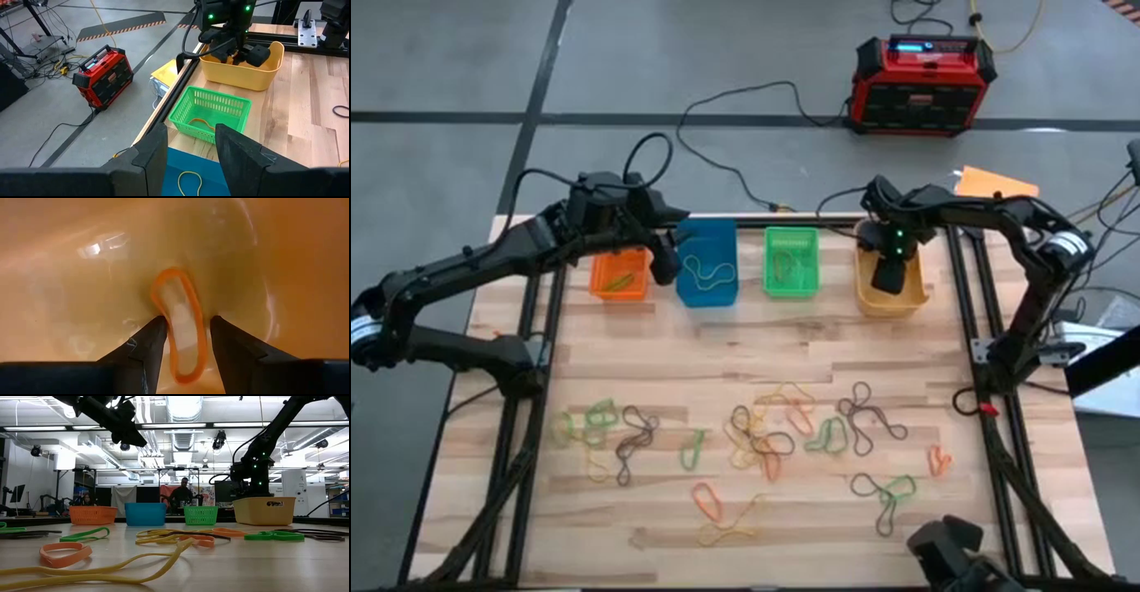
Q1. In which direction and by how much should the end effector translate sideways to align with the yellow basket near (81,296) (millimeters)? Number only. Count right as positive.
A1. -59

Q2. How far does the yellow basket near (81,296) lie from the point of view of this shot (millimeters)? Number only.
A2. 94

Q3. What's the image-vertical offset of the yellow basket near (81,296) from the gripper's line in the wrist camera (millimeters)? Number only. Count up as positive.
A3. 22

